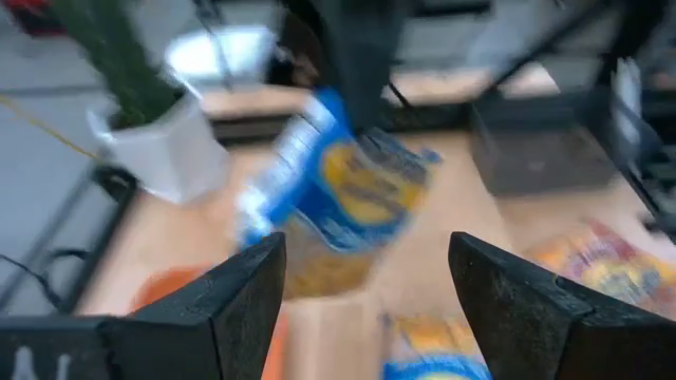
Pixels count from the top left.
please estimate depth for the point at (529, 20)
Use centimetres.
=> around 255 centimetres
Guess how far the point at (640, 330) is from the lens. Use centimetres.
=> around 5 centimetres
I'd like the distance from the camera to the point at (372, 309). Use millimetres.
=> around 384 millimetres
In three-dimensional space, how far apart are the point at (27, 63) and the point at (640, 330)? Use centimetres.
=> around 425 centimetres
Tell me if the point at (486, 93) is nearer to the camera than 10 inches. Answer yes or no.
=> no
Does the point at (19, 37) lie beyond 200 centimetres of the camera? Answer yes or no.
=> yes
